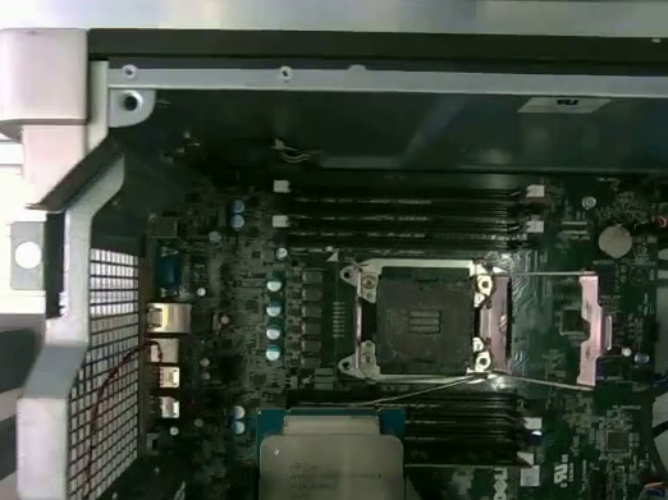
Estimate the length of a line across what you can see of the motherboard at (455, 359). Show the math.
True span ≈ 30.2 cm
Endpoints: (153, 354), (653, 363)
Apparent span = sqrt((653 - 153)^2 + (363 - 354)^2) = 500 px
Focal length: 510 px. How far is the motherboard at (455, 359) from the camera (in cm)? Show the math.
Distance from the camera = focal length * true span / apparent span = 510 * 30.2 / 500 = 30.8 cm
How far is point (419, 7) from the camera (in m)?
0.325
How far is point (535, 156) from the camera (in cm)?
27.9
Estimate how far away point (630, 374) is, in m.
0.311
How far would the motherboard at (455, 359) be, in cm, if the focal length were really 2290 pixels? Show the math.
Distance from the camera = focal length * true span / apparent span = 2290 * 30.2 / 500 = 138.3 cm
